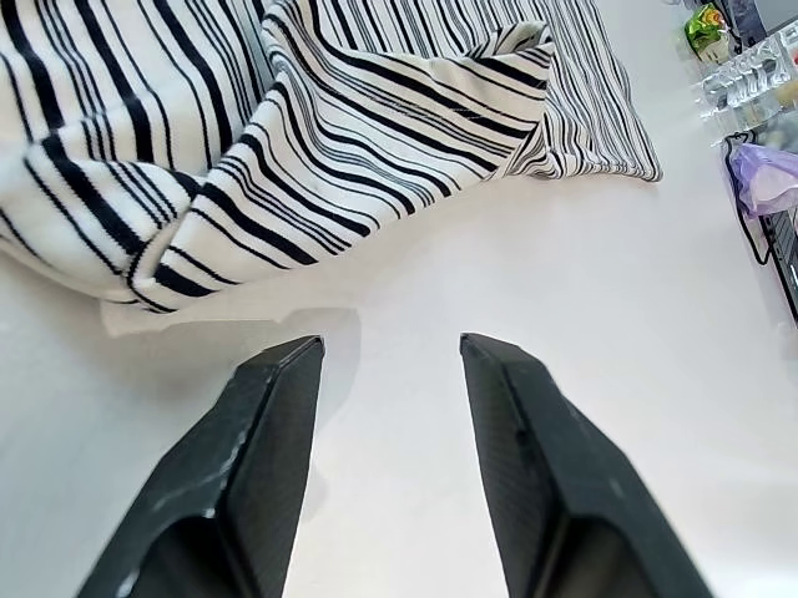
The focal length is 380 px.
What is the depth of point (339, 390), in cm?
12.0
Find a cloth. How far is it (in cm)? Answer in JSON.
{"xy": [197, 148], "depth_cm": 10.0}
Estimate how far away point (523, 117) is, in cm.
15.9
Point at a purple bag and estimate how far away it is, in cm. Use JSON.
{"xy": [766, 171], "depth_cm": 53.2}
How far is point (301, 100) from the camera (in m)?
0.118
